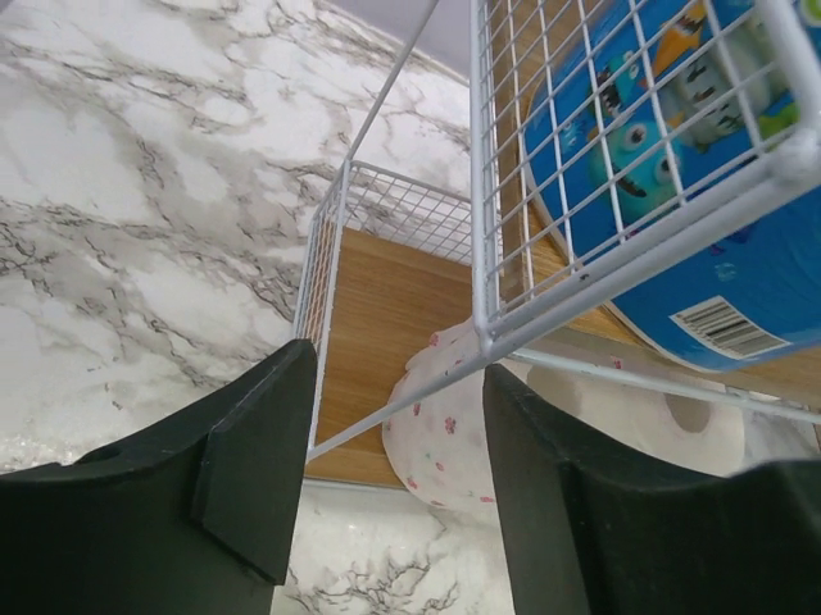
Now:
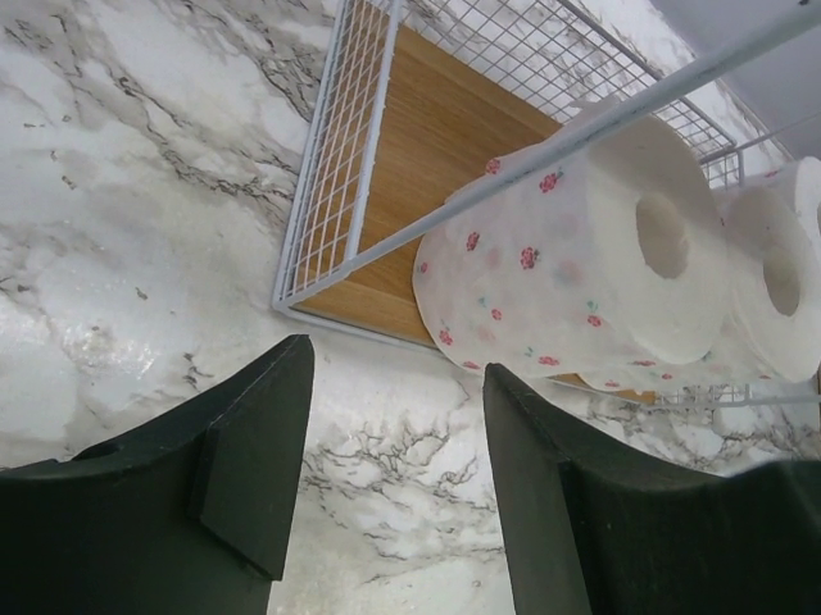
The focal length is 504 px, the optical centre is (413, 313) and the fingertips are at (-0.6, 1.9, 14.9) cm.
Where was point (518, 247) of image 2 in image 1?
[443, 416]
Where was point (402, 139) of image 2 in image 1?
[366, 322]
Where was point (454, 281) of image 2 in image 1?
[408, 439]
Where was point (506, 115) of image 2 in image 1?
[455, 282]
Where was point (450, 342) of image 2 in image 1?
[416, 487]
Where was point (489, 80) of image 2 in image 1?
[437, 257]
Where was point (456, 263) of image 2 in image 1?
[408, 425]
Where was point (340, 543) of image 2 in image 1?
out of view
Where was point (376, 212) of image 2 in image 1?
[347, 385]
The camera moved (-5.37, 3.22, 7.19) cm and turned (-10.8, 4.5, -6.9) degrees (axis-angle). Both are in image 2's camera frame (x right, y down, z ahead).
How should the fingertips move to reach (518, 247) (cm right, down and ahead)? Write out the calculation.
Match in image 1: (443, 416)
Lens distortion: small
Without the rotation = (443, 416) rotated by (10.8, -4.5, 6.9) degrees = (396, 320)
Disparity in x = 396 - 518 = -122 px
Pixels from centre = 396 - 413 = -17 px
Depth = (focal length · move right - pixels from centre · move ahead) / disparity = (504 · (-5.37) - (-17) · 7.19) / (-122) = (-2706.48 - (-122.23)) / (-122) = -2584.25 / (-122) = 21.2 cm
Right of the camera = (x - centre x) · depth / focal length = (518 - 413) · 21.2 / 504 = 4.4 cm
Down from the camera = (y - centre y) · depth / focal length = (247 - 313) · 21.2 / 504 = -2.8 cm
Offset = (right, down, depth) - fingertips = (4.4, -2.8, 21.2) - (-0.6, 1.9, 14.9) = (5.0, -4.7, 6.3) cm
Between the fingers? no
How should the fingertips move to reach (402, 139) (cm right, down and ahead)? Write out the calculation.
Match in image 1: (366, 322)
Lens distortion: small
Without the rotation = (366, 322) rotated by (10.8, -4.5, 6.9) degrees = (330, 218)
Disparity in y = 218 - 139 = 79 px
Pixels from centre = 218 - 313 = -95 px
Depth = (focal length · move down - pixels from centre · move ahead) / disparity = (504 · 3.22 - (-95) · 7.19) / 79 = (1622.88 - (-683.05)) / 79 = 2305.93 / 79 = 29.2 cm
Right of the camera = (x - centre x) · depth / focal length = (402 - 413) · 29.2 / 504 = -0.6 cm
Down from the camera = (y - centre y) · depth / focal length = (139 - 313) · 29.2 / 504 = -10.1 cm
Offset = (right, down, depth) - fingertips = (-0.6, -10.1, 29.2) - (-0.6, 1.9, 14.9) = (0.0, -12.0, 14.3) cm
Between the fingers? no
